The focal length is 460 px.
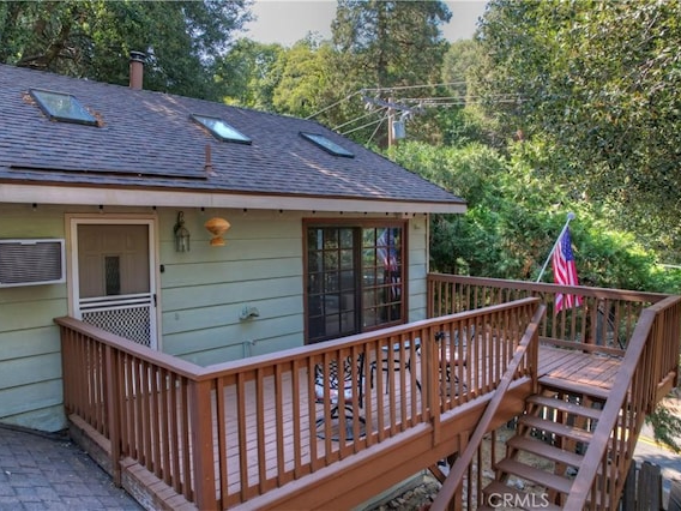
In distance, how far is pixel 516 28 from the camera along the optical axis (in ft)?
19.0

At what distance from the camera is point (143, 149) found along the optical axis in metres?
4.60

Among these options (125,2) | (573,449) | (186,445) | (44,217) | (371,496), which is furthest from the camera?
(125,2)

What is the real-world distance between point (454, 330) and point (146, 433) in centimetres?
244

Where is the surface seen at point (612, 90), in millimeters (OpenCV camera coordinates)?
(2518, -1529, 4322)

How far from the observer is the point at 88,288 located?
4051mm

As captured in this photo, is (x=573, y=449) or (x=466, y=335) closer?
(x=466, y=335)

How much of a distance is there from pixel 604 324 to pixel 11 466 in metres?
5.88

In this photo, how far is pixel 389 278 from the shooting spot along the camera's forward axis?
6855 mm

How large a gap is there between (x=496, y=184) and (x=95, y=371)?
33.8 ft

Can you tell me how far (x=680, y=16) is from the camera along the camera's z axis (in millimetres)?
3888

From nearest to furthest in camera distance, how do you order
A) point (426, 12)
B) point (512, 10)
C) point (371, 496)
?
point (371, 496)
point (512, 10)
point (426, 12)

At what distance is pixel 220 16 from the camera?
14153 millimetres

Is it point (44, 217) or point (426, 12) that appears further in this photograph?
point (426, 12)

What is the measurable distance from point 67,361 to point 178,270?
4.10 ft

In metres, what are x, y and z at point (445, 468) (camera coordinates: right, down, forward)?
(1.48, 3.01, 6.58)

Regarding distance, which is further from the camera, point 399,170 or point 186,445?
point 399,170

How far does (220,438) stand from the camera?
2.25 metres

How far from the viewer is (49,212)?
3755mm

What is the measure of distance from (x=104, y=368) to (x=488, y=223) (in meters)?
7.79

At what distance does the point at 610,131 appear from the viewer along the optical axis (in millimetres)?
4596

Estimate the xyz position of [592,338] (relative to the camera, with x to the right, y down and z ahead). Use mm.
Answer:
(3107, 1026, 5735)

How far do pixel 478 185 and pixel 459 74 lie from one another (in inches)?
713
